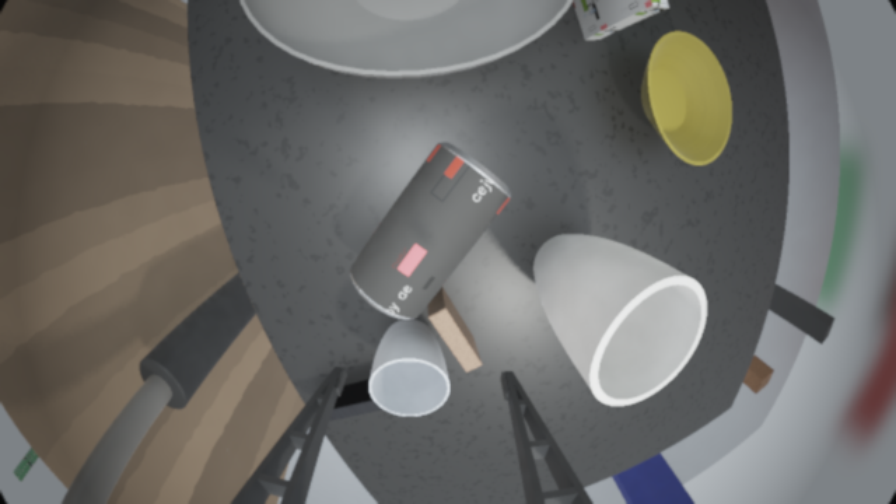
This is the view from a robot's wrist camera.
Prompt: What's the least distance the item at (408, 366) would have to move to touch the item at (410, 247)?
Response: 2 cm.

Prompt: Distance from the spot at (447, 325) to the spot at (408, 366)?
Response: 9 cm.

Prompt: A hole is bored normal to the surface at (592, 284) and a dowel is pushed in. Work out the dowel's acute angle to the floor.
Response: 1°.

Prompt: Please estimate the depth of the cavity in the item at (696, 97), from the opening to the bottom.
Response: 4 cm.

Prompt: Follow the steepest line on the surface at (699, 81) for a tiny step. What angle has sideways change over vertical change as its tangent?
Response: 34°.

